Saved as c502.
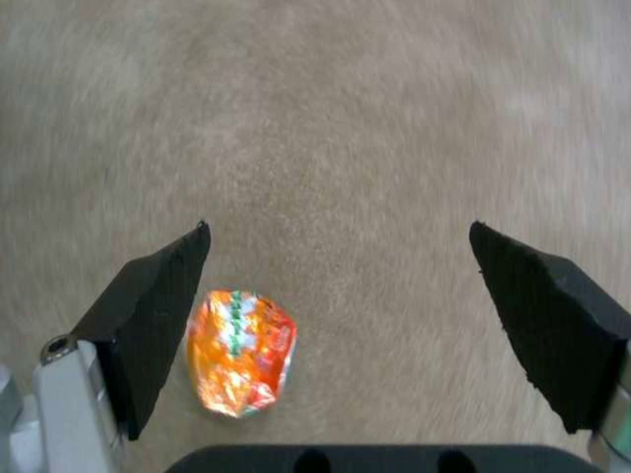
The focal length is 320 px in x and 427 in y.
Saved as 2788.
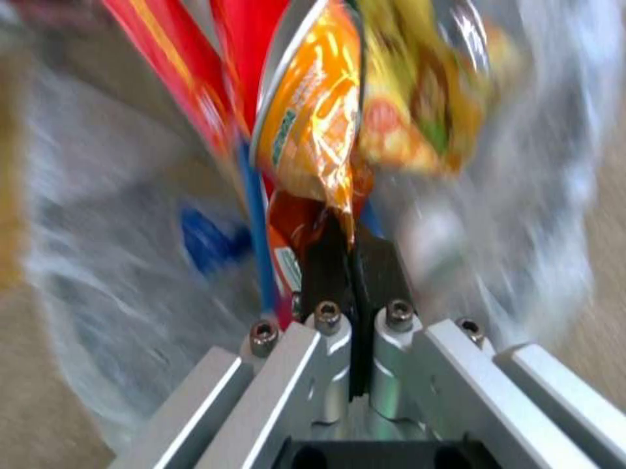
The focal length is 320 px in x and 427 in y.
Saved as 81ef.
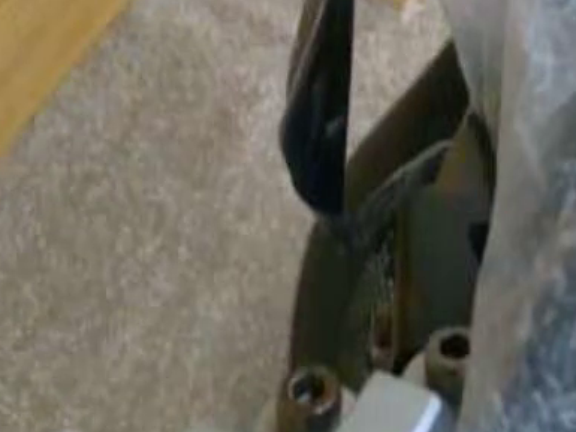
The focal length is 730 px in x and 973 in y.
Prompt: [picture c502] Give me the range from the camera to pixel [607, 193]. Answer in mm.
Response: roughly 428mm

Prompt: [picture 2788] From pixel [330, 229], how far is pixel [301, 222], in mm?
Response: roughly 12mm

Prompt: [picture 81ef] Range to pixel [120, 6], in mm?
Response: roughly 529mm

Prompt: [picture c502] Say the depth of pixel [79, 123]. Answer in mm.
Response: roughly 365mm

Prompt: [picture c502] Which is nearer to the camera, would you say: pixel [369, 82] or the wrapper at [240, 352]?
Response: the wrapper at [240, 352]

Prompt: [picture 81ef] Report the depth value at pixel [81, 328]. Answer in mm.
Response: roughly 442mm

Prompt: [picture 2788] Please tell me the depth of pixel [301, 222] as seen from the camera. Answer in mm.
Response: roughly 127mm

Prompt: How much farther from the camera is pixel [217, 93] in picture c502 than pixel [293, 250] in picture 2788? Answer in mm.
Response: 277mm

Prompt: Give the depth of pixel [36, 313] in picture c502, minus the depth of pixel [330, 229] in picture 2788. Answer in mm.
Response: 169mm

